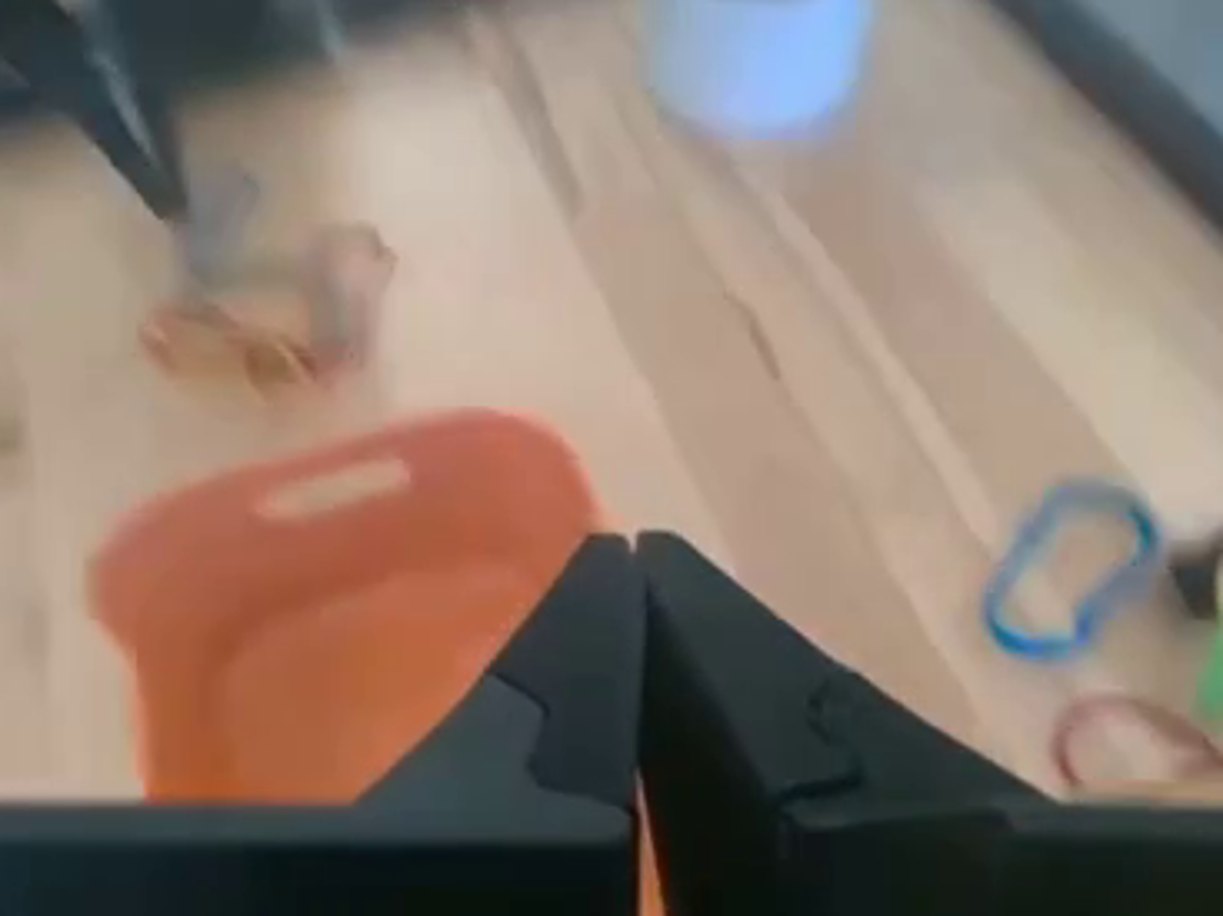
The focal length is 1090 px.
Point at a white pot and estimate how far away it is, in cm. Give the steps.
Location: (751, 34)
Edge pixels: (648, 4), (871, 4)
Apparent size = 871 - 648 = 223 px
Actual size: about 9.3 cm
Depth = focal length * actual size / apparent size = 1090 * 9.3 / 223 = 45.5 cm
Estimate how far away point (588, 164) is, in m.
0.48
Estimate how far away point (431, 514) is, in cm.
34.1
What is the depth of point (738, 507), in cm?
37.9
